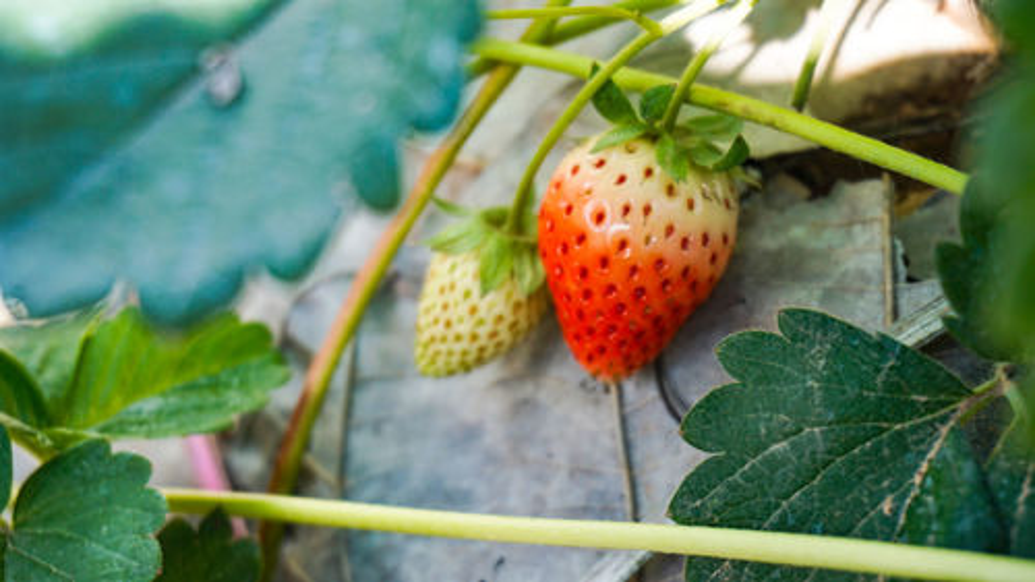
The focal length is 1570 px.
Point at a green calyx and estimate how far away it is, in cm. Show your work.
Position in the image: (675, 141)
Opposite edges: (593, 104), (746, 158)
Span in the image = √((746 − 593)² + (158 − 104)²) = 162 px
True span ≈ 2.4 cm
Depth = focal length × true span / span in the image = 1570 × 2.4 / 162 = 23.3 cm
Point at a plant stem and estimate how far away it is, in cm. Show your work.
Position in the image: (742, 110)
Opposite edges: (477, 44), (965, 177)
Span in the image = √((965 − 477)² + (177 − 44)²) = 506 px
True span ≈ 7.0 cm
Depth = focal length × true span / span in the image = 1570 × 7.0 / 506 = 21.7 cm
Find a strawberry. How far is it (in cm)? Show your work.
Position in the image: (636, 237)
Opposite edges: (590, 373), (669, 90)
Span in the image = √((669 − 590)² + (373 − 90)²) = 294 px
True span ≈ 4.3 cm
Depth = focal length × true span / span in the image = 1570 × 4.3 / 294 = 23.0 cm
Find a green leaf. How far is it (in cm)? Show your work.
Position in the image: (835, 444)
Opposite edges: (686, 427), (976, 460)
Span in the image = √((976 − 686)² + (460 − 427)²) = 292 px
True span ≈ 3.8 cm
Depth = focal length × true span / span in the image = 1570 × 3.8 / 292 = 20.4 cm
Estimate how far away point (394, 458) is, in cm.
27.6
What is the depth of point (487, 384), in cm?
27.2
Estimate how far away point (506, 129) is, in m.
0.301
